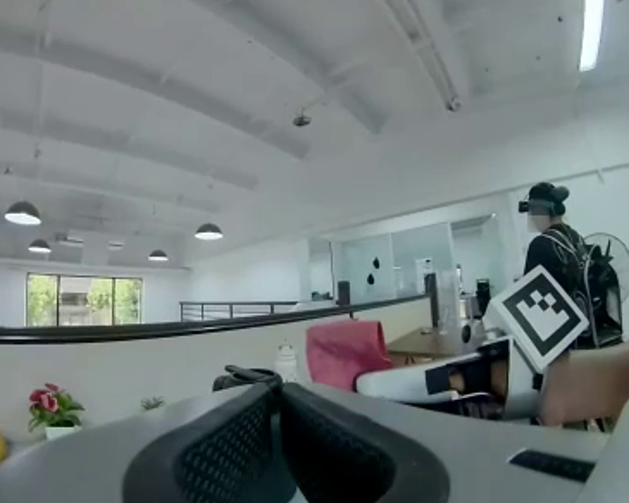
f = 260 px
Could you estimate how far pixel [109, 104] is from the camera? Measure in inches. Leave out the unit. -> 98
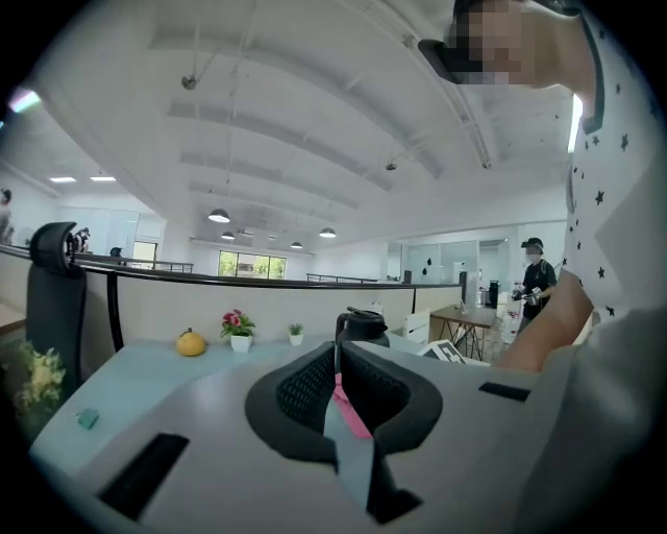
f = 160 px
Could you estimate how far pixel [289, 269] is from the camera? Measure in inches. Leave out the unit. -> 223
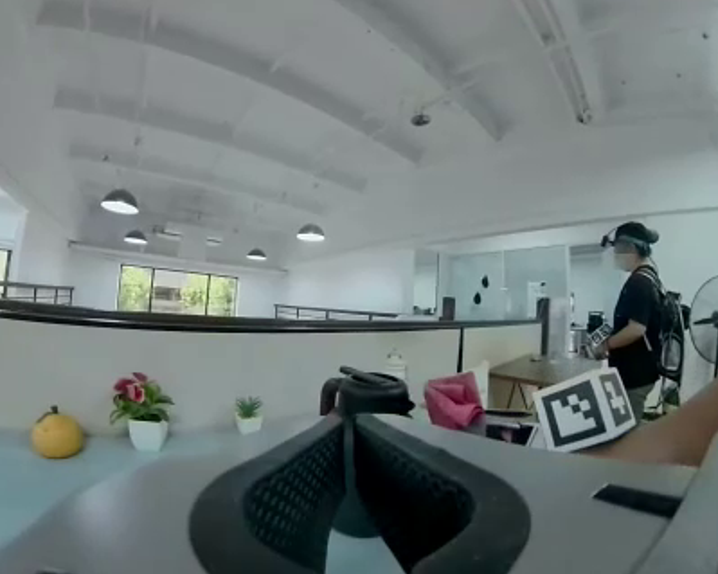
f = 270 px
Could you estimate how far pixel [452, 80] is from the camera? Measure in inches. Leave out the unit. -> 99
